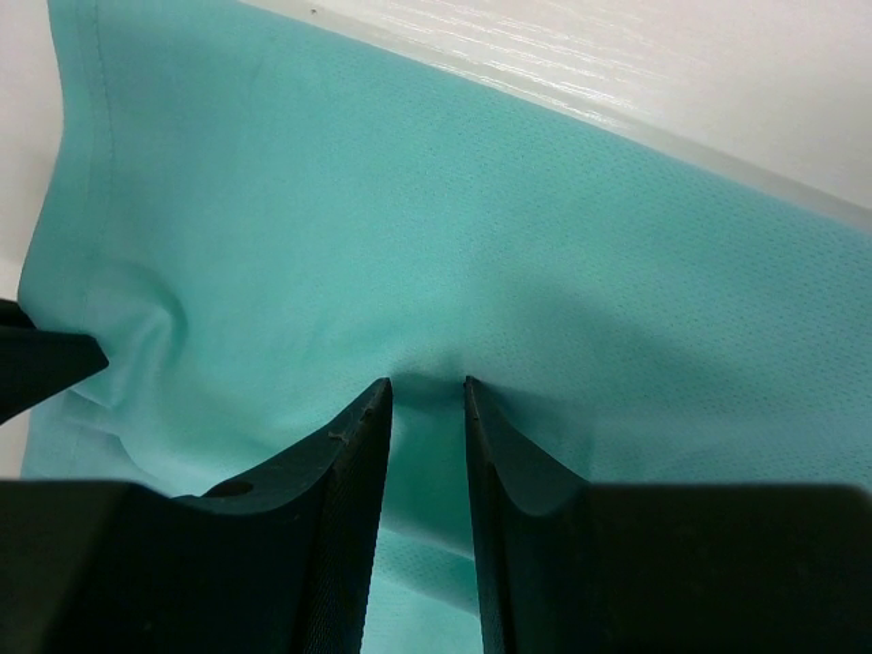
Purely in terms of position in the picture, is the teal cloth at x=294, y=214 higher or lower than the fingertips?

higher

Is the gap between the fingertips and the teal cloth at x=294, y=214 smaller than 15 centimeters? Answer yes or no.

yes

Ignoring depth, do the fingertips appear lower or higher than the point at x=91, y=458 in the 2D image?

higher

